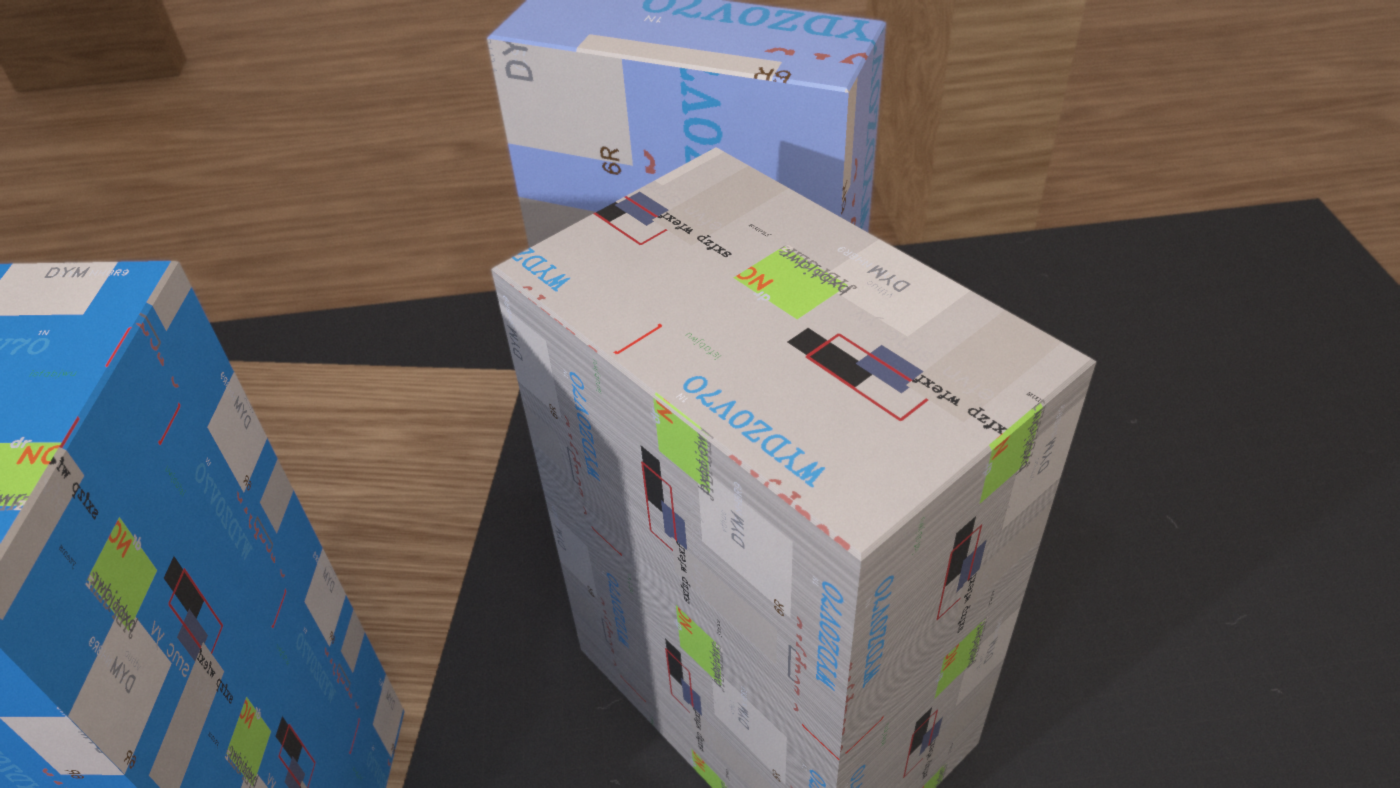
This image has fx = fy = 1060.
[request] So which is further, the spot at 1373,59 or the box near 786,475?
[reply] The more distant is the spot at 1373,59.
[request] What's the camera's distance to the spot at 682,420?
[reply] The depth is 19.3 cm.
[request] Which one is more distant from the lens: the spot at 47,385 or the spot at 401,15?
[reply] It's the spot at 401,15.
[request] Quick one: depth of the spot at 330,662?
[reply] Its depth is about 26.9 cm.
[request] camera to the spot at 1334,679 distance pls
[reply] It's about 32.0 cm away.
[request] Checking: how far is the spot at 1045,479 from my camera right now?
[reply] About 21.7 cm from the camera.
[request] Quick check: how far is the box near 786,475 from the spot at 330,662?
[reply] Best guess: 14.9 cm.
[request] Not the pixel distance, the real one: how far is the spot at 682,420 from the spot at 47,385?
[reply] Roughly 10.7 cm in a straight line.
